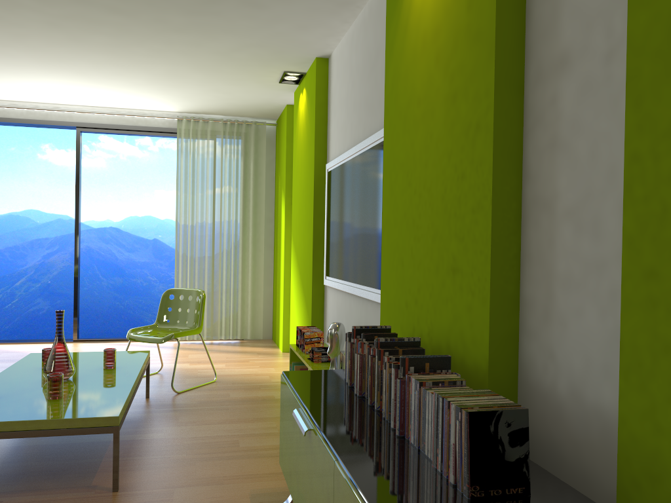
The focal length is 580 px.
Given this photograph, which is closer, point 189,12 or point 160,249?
point 189,12

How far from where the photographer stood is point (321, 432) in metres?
1.75

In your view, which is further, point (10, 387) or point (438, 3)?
point (10, 387)

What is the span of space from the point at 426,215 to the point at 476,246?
1.44 feet

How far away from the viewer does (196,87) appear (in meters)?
5.55

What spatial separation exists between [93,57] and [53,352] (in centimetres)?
261

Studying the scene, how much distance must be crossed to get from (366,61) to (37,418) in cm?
262

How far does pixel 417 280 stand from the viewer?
2375mm

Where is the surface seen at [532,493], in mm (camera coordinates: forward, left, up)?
(1336, -453, -556)

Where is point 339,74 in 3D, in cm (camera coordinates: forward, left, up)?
(426, -3, 130)

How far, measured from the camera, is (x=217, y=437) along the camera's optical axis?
3.42 metres

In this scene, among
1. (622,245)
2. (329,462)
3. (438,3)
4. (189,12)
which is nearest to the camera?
(622,245)

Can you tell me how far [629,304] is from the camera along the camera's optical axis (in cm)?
120

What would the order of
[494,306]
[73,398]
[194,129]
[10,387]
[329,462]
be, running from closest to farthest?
[329,462], [494,306], [73,398], [10,387], [194,129]

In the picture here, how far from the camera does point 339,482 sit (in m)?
1.48

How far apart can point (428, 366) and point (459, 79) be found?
39.0 inches

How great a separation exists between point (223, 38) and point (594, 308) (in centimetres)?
356

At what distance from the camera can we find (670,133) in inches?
43.5

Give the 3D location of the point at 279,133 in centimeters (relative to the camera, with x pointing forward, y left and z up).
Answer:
(670, 65, 136)

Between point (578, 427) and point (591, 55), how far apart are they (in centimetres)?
96

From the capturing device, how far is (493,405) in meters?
1.37

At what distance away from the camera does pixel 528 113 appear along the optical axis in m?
1.78

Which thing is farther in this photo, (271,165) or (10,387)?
(271,165)
